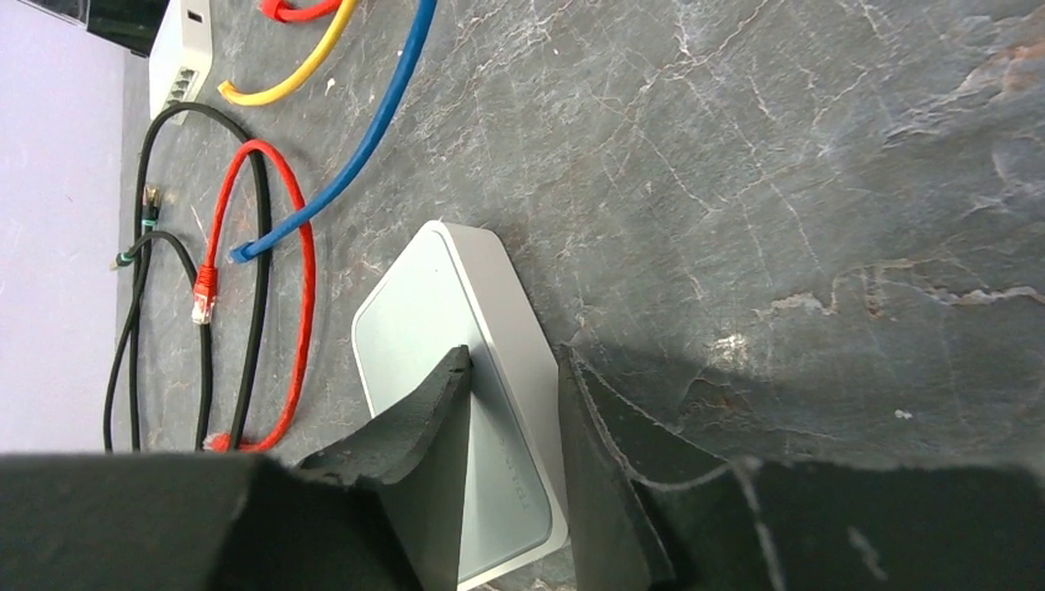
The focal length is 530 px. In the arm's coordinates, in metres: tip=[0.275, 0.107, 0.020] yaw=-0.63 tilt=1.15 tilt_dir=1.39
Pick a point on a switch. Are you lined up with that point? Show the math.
Switch: pixel (425, 302)
Where the gripper would land if it went straight down: (515, 358)
Error right in the picture ≈ -0.027 m
Error up in the picture ≈ 0.017 m
Picture right, in the arm's axes = (cos(yaw), sin(yaw)) = (cos(-0.63), sin(-0.63)) = (0.808, -0.589)
Picture up, in the arm's axes = (-sin(yaw), cos(yaw)) = (0.589, 0.808)
Move = error right × picture right + error up × picture up = -0.027 × (0.808, -0.589) + 0.017 × (0.589, 0.808) = (-0.012, 0.030) m
Goal = tip + move = (0.275, 0.107) + (-0.012, 0.030) = (0.263, 0.137) m
Length of the move = √((-0.012)² + 0.030²) = 0.032 m
Lined up (within 0.02 m)? 0.032 ≥ 0.02, so no
